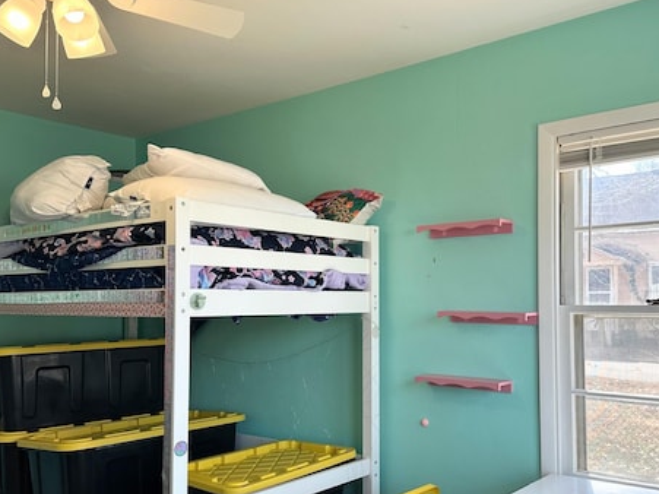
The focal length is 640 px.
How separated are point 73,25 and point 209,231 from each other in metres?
0.72

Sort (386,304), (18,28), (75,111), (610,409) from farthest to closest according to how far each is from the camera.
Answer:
(75,111) → (386,304) → (610,409) → (18,28)

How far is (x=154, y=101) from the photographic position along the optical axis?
11.4 feet

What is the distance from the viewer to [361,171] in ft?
10.0

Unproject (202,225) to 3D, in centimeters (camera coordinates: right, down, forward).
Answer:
(-43, -7, 225)

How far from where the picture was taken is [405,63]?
287 centimetres

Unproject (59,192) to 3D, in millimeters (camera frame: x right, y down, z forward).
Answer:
(-1035, -207, 2589)

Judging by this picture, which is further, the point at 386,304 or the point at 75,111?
the point at 75,111

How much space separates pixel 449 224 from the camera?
8.50ft

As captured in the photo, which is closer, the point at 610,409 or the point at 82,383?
the point at 610,409

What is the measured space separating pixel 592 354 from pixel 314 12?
1.63 metres

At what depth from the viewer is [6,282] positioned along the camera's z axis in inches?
115

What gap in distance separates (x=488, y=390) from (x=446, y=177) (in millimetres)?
908

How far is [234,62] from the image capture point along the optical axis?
2901mm

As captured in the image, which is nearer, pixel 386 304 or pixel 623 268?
pixel 623 268

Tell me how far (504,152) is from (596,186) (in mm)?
386

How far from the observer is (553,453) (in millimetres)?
2305

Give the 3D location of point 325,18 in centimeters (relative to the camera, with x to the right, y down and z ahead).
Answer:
(-1, -84, 244)

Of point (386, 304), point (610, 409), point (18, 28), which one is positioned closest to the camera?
point (18, 28)

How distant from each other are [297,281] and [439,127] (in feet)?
3.03

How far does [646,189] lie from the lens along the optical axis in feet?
7.36

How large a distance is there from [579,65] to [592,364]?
1125 millimetres

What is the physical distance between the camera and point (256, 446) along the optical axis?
3202 millimetres
